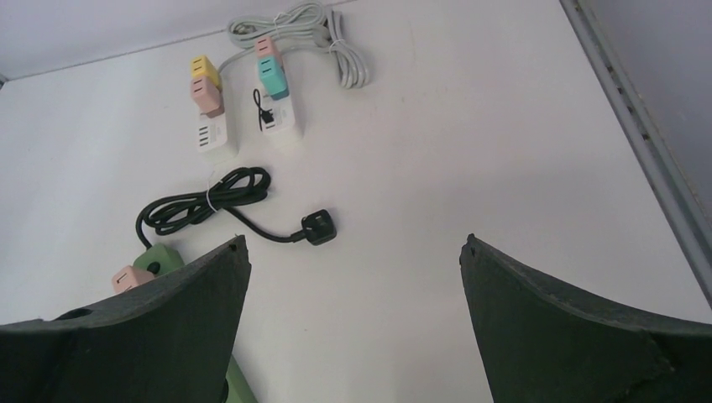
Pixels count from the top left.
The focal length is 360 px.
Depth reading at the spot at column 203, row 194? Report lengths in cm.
46.8
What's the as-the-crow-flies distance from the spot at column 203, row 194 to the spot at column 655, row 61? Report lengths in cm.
57.7
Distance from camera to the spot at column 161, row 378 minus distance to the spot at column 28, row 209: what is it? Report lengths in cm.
-49.0
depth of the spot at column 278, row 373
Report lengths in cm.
36.9
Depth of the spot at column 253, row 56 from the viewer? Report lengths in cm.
62.6
